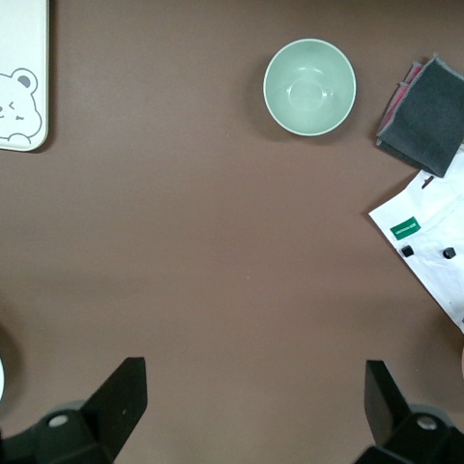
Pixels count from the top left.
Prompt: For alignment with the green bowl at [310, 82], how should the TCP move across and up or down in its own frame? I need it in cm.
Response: right by 5.2 / up by 22.7

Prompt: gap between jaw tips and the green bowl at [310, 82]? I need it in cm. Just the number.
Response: 44.9

